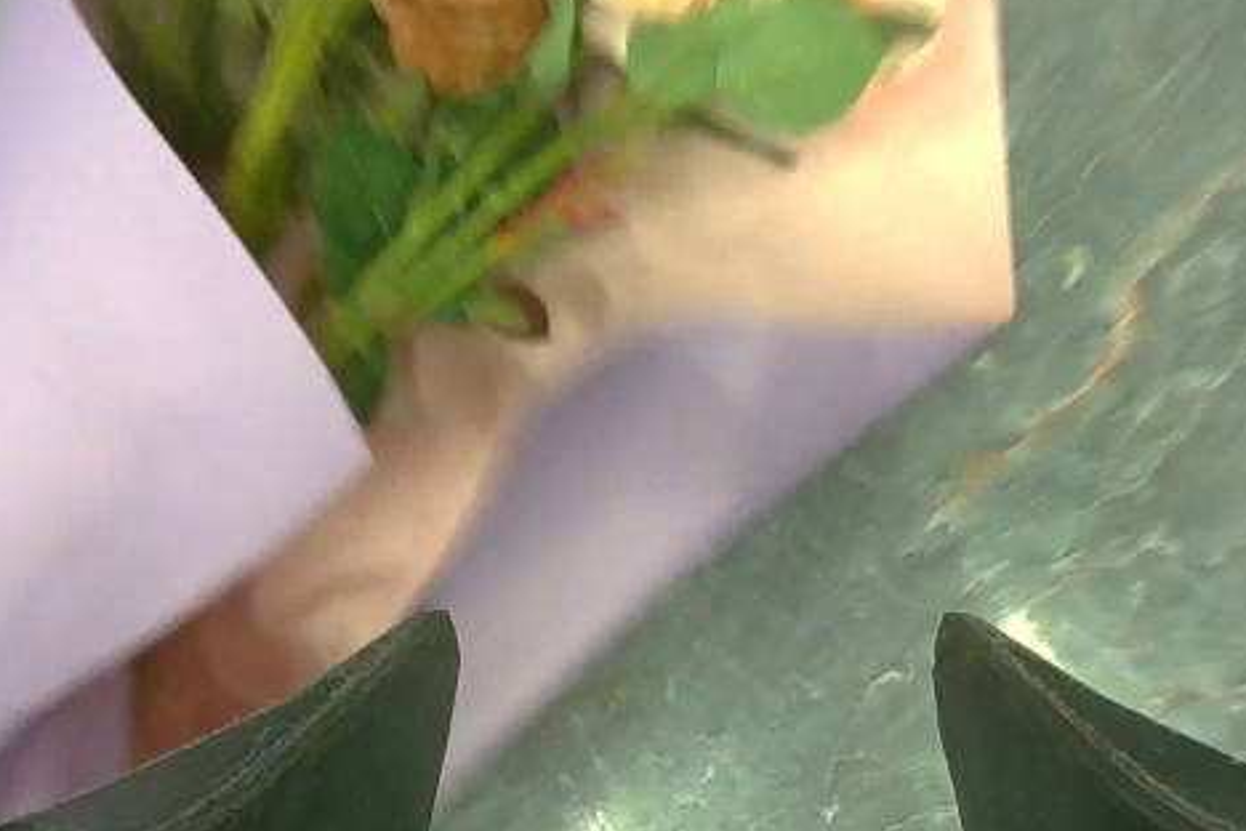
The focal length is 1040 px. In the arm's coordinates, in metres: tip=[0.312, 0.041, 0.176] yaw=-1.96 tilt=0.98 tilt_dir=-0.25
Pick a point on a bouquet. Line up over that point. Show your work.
Bouquet: at (507, 121)
Where the gripper would land: (812, 618)
Offset right in the picture ~ -0.069 m
Offset up in the picture ~ 0.129 m
Picture right, in the arm's axes = (cos(yaw), sin(yaw)) = (cos(-1.96), sin(-1.96)) = (-0.379, -0.925)
Picture up, in the arm's axes = (-sin(yaw), cos(yaw)) = (0.925, -0.379)
Move = offset right * picture right + offset up * picture up = -0.069 * (-0.379, -0.925) + 0.129 * (0.925, -0.379) = (0.145, 0.015) m
Goal = tip + move = (0.312, 0.041) + (0.145, 0.015) = (0.457, 0.056) m
Length of the move = sqrt(0.145**2 + 0.015**2) = 0.146 m
Lined up to begin with (within 0.02 m)? 0.146 >= 0.02, so no
